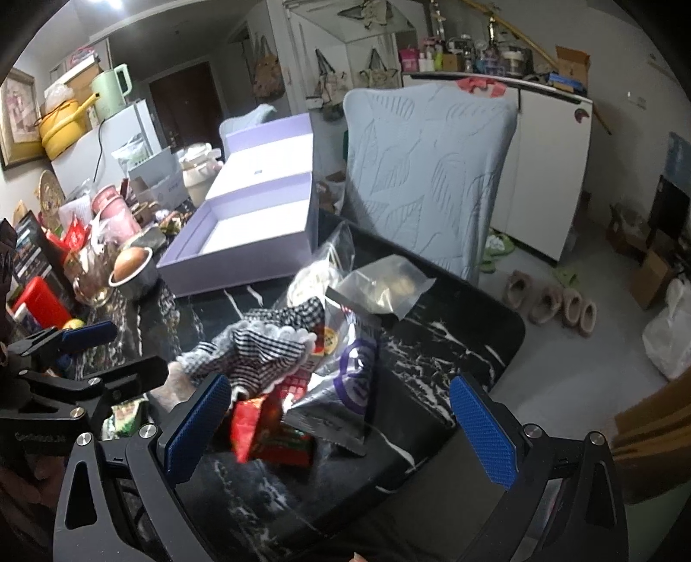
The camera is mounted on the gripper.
Prompt: depth check: pixel x=202, y=119 vs pixel x=465, y=261, which is farther
Tell me briefly.
Response: Checking pixel x=202, y=119 against pixel x=465, y=261, the farther from the camera turns out to be pixel x=202, y=119.

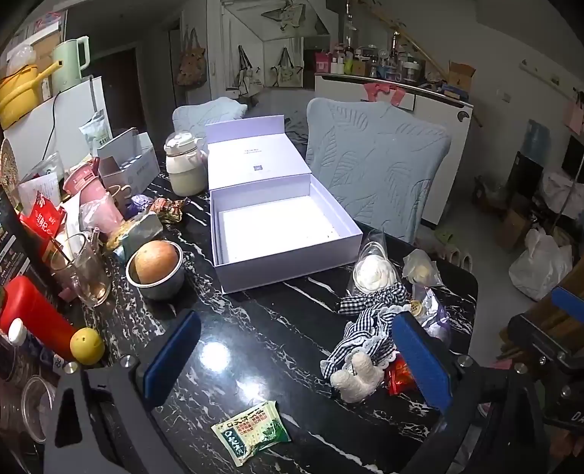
Prompt: depth check: pixel x=204, y=184 vs pixel x=187, y=72, which is farther
Tell me briefly.
Response: Checking pixel x=204, y=184 against pixel x=187, y=72, the farther from the camera turns out to be pixel x=187, y=72.

